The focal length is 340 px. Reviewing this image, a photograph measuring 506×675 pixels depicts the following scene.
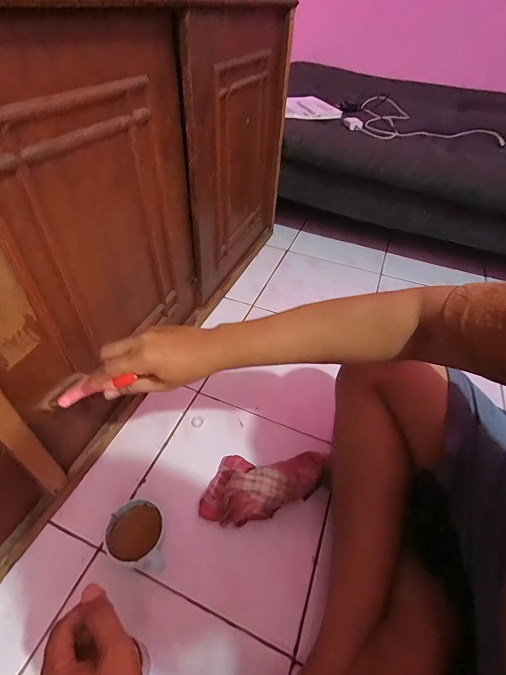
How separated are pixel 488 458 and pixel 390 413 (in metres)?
0.122

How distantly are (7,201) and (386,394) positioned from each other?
501 mm

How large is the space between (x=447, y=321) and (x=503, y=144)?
1171 mm

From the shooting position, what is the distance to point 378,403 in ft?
1.598

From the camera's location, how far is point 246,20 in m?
0.591

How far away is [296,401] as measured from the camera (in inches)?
27.32

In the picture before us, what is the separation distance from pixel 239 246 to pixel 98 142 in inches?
22.16

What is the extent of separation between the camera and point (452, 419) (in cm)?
45.4

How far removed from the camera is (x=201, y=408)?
2.284 feet

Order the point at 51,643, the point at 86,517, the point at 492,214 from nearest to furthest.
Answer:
the point at 51,643, the point at 86,517, the point at 492,214

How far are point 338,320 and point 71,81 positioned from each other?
1.292 feet

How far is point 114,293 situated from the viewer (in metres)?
0.539

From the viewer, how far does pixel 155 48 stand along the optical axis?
436 millimetres

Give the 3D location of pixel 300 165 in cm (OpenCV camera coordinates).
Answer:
(13.7, -50.0, 96.0)

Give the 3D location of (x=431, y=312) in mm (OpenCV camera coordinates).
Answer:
(181, -27, 348)

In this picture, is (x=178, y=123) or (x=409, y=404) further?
(x=178, y=123)

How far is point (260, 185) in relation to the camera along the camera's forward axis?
986 millimetres

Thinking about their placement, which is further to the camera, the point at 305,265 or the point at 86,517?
the point at 305,265

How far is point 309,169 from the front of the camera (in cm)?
95.5

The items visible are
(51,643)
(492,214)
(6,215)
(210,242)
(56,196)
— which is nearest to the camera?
(51,643)

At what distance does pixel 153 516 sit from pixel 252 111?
82.8 centimetres

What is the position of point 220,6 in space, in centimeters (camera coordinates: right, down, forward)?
(-5.2, -54.0, 52.2)

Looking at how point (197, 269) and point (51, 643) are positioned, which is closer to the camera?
point (51, 643)
